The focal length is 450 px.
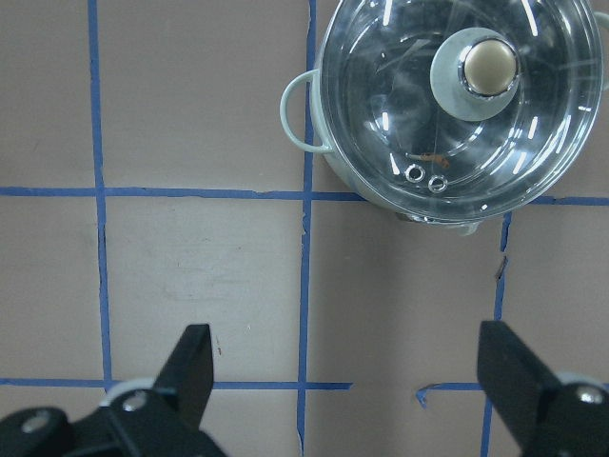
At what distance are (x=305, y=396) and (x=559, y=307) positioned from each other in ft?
1.10

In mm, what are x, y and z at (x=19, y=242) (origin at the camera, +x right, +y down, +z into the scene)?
(-342, 18, 518)

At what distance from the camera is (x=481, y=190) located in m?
0.41

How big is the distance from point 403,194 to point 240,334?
0.915 ft

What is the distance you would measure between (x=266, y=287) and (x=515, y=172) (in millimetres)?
299

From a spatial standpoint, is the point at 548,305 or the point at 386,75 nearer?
the point at 386,75

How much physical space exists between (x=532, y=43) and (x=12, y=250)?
59.9cm

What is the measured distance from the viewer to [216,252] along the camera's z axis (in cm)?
52.9

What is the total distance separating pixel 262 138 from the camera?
51.1cm

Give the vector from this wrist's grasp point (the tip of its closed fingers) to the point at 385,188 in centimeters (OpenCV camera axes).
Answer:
(5.2, -7.1, 22.6)

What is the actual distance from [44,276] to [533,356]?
55.4cm

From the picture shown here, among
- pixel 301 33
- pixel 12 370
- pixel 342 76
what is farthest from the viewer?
pixel 12 370

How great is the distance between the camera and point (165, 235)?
0.52 metres

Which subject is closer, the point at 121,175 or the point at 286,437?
the point at 121,175

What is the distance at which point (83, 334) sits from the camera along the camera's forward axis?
53.8 cm

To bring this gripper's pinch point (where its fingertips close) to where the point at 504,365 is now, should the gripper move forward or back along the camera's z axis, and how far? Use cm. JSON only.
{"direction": "back", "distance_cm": 3.5}

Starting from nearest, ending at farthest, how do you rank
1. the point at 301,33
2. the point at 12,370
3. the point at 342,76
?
the point at 342,76, the point at 301,33, the point at 12,370

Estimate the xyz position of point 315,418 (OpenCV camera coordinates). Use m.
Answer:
(0.004, 0.242, 0.563)

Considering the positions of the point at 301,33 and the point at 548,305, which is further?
the point at 548,305

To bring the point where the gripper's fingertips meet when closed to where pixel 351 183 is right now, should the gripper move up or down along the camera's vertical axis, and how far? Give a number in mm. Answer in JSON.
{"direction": "up", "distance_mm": 81}

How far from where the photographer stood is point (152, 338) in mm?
541

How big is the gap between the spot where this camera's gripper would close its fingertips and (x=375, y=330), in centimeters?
40.6

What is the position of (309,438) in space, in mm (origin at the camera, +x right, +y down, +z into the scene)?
(-3, 270, 567)

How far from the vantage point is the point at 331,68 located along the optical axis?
0.38 meters

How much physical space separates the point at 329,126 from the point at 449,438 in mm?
438

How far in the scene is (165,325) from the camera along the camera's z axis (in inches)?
21.23

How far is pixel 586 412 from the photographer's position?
93 mm
